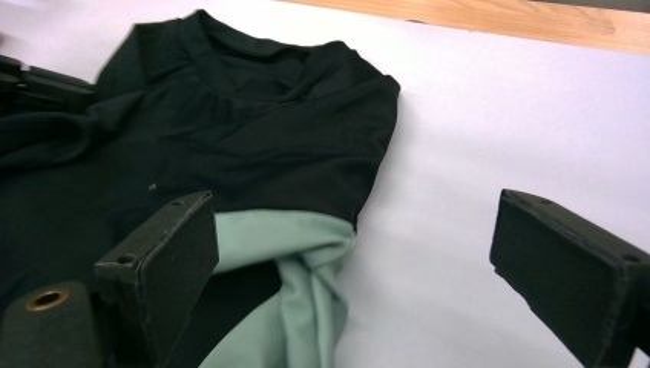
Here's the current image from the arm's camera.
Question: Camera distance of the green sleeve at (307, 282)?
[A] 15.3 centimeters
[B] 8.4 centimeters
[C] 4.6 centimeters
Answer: [A] 15.3 centimeters

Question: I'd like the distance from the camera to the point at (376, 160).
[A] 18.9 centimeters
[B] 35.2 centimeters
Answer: [A] 18.9 centimeters

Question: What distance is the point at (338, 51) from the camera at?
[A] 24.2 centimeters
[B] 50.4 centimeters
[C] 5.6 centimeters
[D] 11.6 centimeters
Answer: [A] 24.2 centimeters

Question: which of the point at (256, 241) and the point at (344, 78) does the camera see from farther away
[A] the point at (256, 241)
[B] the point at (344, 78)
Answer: [B] the point at (344, 78)

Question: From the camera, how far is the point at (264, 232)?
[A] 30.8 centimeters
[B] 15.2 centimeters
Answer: [B] 15.2 centimeters

